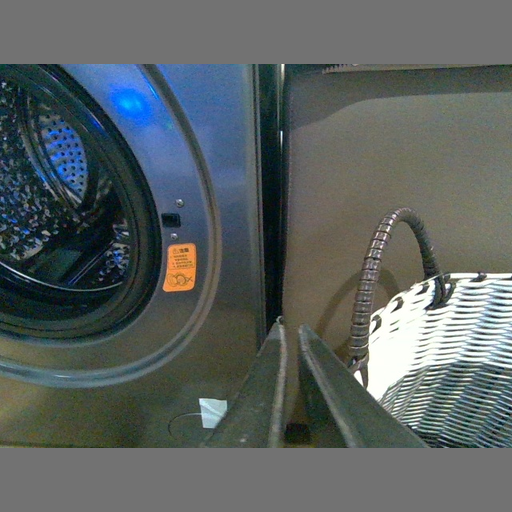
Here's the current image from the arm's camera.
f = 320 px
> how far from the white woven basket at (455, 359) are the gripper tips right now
Roughly 34.6 centimeters
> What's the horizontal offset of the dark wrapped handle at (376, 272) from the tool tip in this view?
Right: 6.7 centimeters
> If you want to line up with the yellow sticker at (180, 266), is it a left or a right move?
Left
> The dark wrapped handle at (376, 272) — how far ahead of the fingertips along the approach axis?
Roughly 9.3 centimeters
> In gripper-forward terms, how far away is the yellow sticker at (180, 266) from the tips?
Roughly 21.9 centimeters
